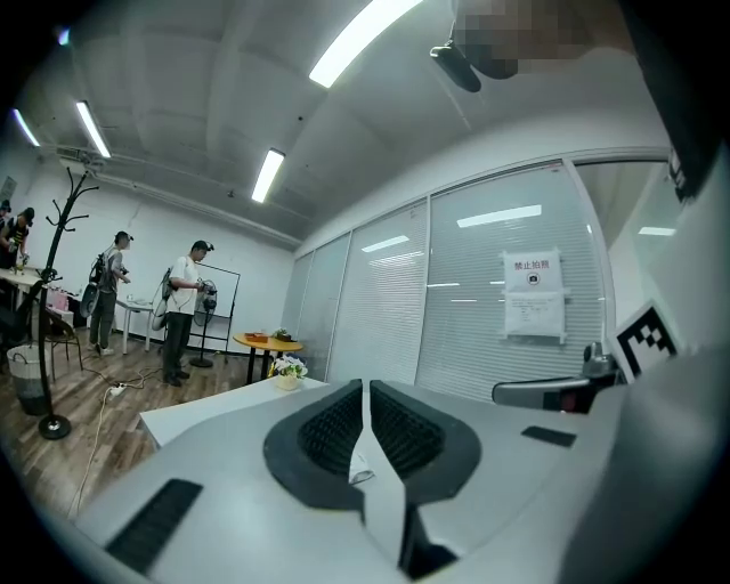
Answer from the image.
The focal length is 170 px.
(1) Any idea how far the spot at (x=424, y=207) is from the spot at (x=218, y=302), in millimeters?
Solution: 3916 mm
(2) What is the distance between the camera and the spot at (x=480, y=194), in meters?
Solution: 1.033 m
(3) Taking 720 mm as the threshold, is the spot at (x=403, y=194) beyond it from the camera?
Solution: yes
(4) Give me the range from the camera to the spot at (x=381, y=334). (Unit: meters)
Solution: 1.489 m
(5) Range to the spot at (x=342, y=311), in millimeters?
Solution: 2003 mm
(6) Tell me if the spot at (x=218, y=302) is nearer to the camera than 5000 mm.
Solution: yes
